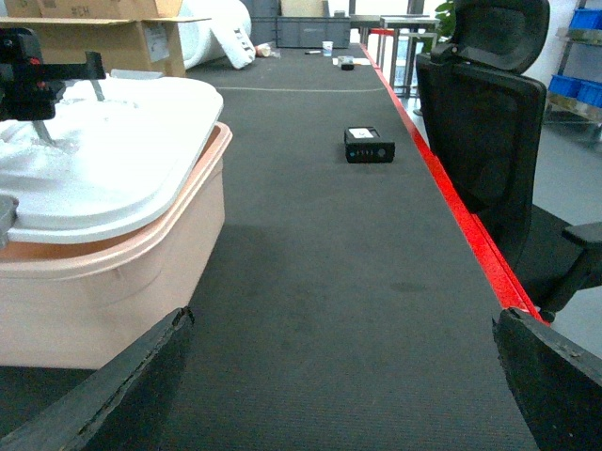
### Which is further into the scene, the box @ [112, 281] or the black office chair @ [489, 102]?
The black office chair

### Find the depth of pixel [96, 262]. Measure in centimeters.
23.7 cm

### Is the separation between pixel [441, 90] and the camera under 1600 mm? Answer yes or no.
Yes

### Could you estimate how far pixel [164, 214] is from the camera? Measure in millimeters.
287 mm

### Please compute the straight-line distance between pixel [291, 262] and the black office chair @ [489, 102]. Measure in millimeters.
649 mm

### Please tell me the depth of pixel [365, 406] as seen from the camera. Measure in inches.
12.5 in

